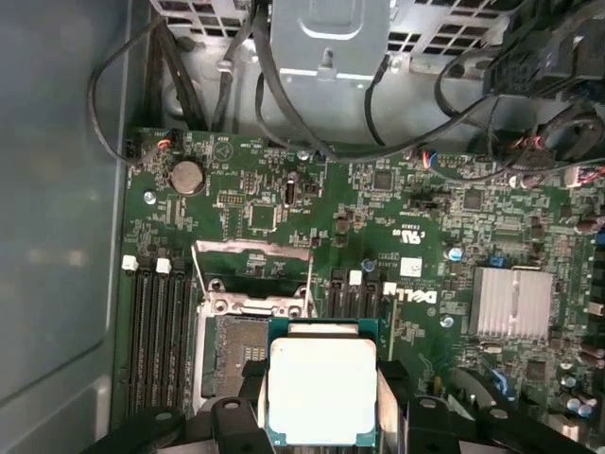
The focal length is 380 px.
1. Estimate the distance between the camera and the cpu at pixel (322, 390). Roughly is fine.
Around 0.14 m.
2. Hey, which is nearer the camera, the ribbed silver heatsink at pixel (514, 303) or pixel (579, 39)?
Pixel (579, 39) is nearer the lens.
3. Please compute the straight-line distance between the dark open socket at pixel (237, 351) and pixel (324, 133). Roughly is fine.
That's roughly 0.15 m.
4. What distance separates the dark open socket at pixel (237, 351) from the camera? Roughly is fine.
Maybe 0.24 m.
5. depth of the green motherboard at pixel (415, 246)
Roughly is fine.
Somewhere near 0.24 m.
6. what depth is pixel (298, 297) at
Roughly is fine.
That's 0.23 m.
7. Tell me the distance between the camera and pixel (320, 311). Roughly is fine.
I'd estimate 0.24 m.
